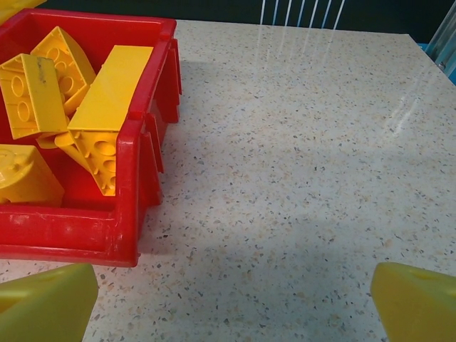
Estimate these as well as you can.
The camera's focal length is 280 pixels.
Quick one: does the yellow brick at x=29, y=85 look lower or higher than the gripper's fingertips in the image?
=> Higher.
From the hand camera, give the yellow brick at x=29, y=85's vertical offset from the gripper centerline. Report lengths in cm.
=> Up: 4.6 cm.
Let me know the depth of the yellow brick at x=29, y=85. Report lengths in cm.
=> 16.8 cm.
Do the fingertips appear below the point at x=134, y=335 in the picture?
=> No.
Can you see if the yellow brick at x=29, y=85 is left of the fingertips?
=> Yes.
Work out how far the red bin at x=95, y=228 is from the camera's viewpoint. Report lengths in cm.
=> 13.9 cm.
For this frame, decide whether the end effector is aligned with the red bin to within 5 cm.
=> No.
